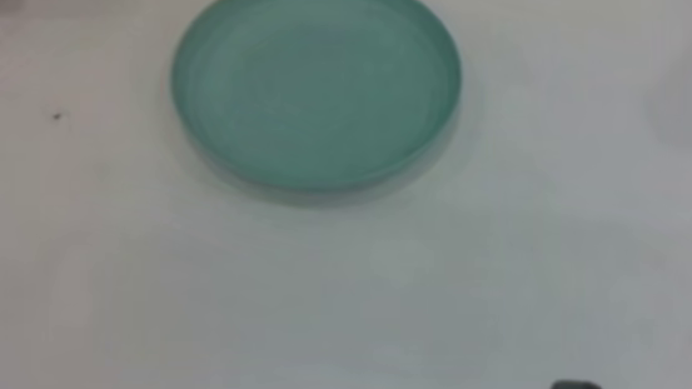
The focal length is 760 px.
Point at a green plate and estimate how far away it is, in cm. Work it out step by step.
Location: (317, 76)
Edge pixels: (172, 81), (459, 81)
Apparent span = 459 - 172 = 287 px
Actual span ≈ 20.4 cm
Depth = focal length × actual span / apparent span = 760 × 20.4 / 287 = 54.0 cm
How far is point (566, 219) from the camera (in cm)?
51.3
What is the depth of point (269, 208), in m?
0.506
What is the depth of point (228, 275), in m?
0.479
